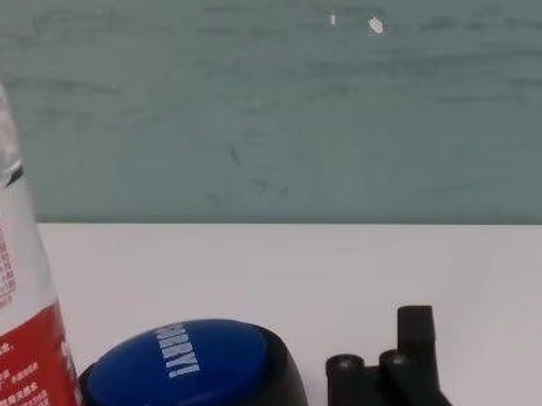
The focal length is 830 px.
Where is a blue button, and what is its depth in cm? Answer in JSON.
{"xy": [176, 375], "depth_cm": 28.7}
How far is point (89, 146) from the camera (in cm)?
56.4
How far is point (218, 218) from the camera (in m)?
0.557
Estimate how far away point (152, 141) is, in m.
0.550
